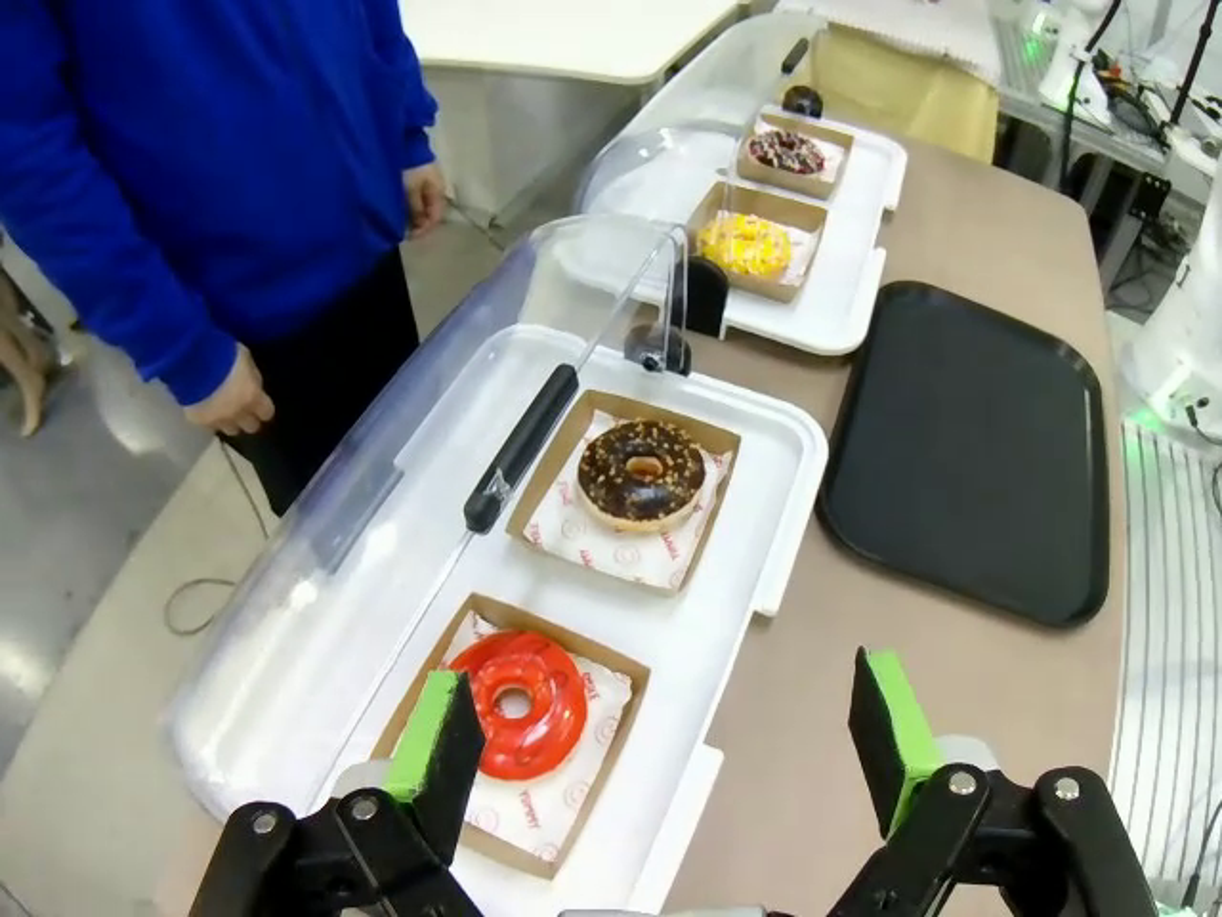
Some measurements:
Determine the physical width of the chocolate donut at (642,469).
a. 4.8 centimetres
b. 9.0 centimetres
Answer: b.
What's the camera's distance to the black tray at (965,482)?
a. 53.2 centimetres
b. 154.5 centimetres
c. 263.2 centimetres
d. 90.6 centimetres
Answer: a.
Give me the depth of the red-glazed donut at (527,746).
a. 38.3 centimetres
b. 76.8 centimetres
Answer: a.
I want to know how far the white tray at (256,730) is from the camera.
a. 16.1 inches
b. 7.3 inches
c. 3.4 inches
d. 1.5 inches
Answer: a.
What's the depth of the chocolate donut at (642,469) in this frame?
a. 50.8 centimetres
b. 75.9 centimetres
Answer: a.
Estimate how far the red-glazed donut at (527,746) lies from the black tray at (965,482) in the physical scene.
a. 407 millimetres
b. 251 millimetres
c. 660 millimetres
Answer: a.
